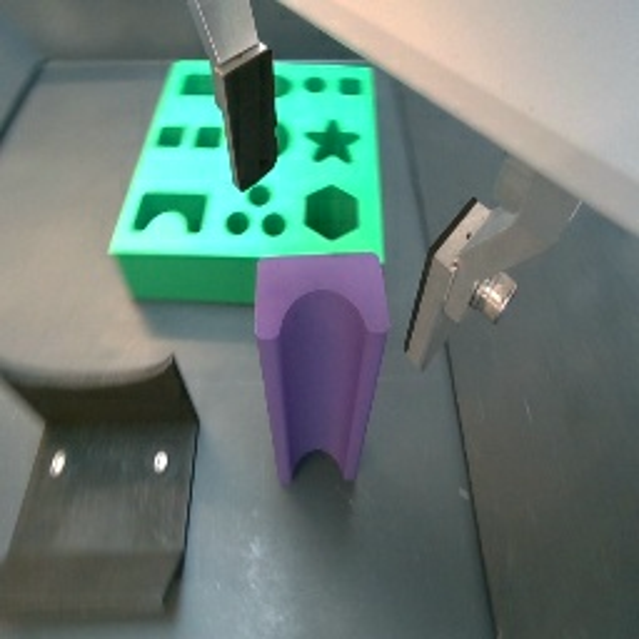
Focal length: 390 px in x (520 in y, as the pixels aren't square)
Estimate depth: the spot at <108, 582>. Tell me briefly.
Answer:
9.2 inches.
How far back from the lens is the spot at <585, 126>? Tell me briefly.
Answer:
Roughly 2.4 inches from the viewpoint.
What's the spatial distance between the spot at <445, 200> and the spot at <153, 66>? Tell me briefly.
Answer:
Best guess: 16.8 inches.
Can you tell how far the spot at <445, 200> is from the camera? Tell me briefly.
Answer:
I'd say 15.1 inches.
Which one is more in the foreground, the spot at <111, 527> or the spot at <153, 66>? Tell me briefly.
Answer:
Looks like the spot at <111, 527>.
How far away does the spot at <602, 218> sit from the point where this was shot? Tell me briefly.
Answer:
Estimated at 10.4 inches.
